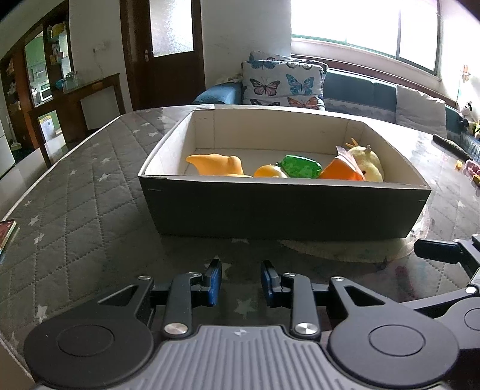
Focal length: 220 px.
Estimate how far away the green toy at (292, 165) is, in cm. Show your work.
Real span ≈ 5.1 cm
Opposite edges: (276, 163), (321, 171)
Span in the image = √((321 − 276)² + (171 − 163)²) = 46 px
Distance = focal length × real span ÷ span in the image = 220 × 5.1 ÷ 46 = 24.4 cm
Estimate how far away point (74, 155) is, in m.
0.411
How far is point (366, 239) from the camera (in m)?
0.208
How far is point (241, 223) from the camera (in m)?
0.200
